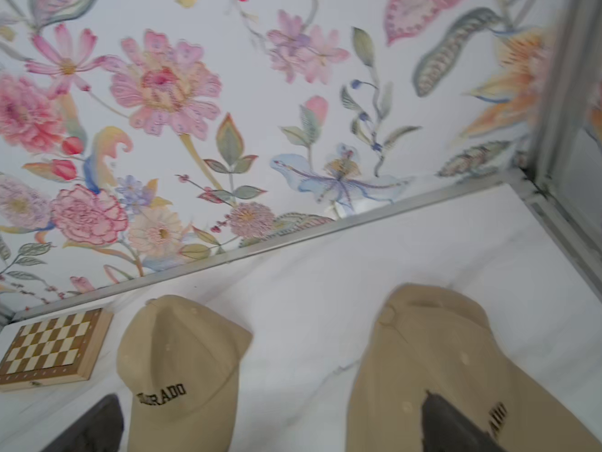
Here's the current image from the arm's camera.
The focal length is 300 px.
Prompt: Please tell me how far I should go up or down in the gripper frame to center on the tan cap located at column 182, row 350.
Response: You'd move 21.4 cm down.

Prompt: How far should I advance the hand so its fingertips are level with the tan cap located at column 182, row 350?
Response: Around 24.0 cm forward.

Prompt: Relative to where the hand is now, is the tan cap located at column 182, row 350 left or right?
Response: It's left for the tan cap located at column 182, row 350.

